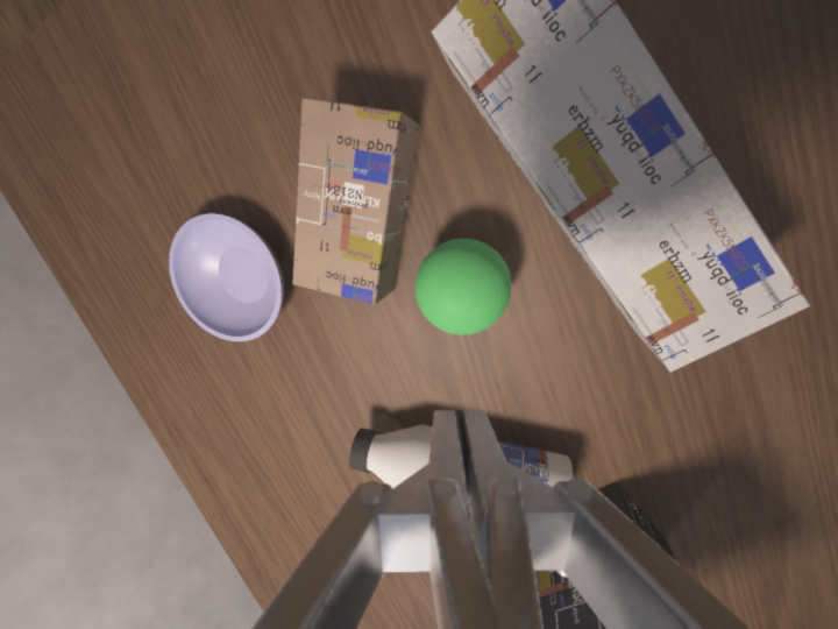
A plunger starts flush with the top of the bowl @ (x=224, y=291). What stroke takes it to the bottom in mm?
21 millimeters.
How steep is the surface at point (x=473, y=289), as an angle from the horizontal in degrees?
22°.
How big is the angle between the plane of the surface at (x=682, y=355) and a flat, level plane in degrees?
0°.
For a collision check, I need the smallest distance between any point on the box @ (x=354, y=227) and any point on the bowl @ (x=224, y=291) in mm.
22 millimeters.
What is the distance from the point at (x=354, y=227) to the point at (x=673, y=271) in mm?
159 millimeters.
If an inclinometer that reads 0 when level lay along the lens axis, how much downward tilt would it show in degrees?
67°.
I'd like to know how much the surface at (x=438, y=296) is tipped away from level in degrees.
21°.
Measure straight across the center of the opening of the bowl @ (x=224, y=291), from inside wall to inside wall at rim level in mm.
86 millimeters.
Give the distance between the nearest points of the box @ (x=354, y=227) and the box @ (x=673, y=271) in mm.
31 millimeters.
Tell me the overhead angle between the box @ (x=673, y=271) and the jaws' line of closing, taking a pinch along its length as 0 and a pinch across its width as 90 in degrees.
52°.
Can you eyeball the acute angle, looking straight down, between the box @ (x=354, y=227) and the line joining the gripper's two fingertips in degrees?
79°.
